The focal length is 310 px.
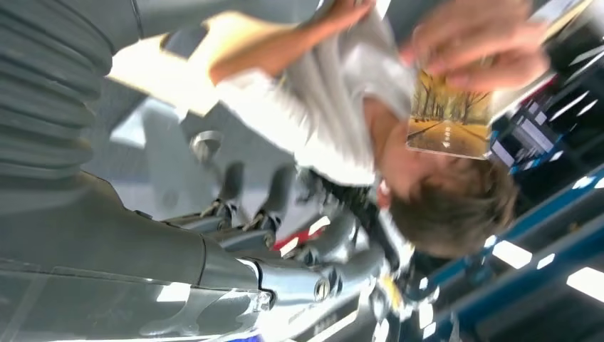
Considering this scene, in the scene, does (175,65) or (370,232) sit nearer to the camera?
(175,65)

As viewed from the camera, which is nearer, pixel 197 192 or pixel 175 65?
pixel 175 65

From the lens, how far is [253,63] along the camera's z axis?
55.1 cm

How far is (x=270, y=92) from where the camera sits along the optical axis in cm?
55.1

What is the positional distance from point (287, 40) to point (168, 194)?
3.564 ft

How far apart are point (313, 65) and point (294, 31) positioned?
71 millimetres

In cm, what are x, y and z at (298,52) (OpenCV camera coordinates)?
(-0.4, -23.7, 59.2)

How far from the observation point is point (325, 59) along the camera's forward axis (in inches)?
24.08

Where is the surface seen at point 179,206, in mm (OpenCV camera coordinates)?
(-554, 144, 1392)

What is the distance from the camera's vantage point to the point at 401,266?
70.87 inches

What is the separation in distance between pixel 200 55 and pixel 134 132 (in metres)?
1.220

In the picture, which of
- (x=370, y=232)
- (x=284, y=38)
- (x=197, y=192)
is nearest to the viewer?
(x=284, y=38)

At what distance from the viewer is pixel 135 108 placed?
1.481m

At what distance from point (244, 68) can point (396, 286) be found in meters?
1.727

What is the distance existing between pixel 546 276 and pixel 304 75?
3703mm

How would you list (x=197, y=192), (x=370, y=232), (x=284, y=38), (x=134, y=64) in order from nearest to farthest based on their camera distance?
(x=134, y=64) → (x=284, y=38) → (x=197, y=192) → (x=370, y=232)

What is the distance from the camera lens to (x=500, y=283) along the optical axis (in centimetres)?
320.3

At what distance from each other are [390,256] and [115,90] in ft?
5.438

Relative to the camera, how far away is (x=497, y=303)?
10.529ft

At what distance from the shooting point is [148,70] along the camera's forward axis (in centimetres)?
48.8

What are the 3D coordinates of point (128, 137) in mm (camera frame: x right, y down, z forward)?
(-878, -188, 1555)

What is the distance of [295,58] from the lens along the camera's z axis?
1.955 feet
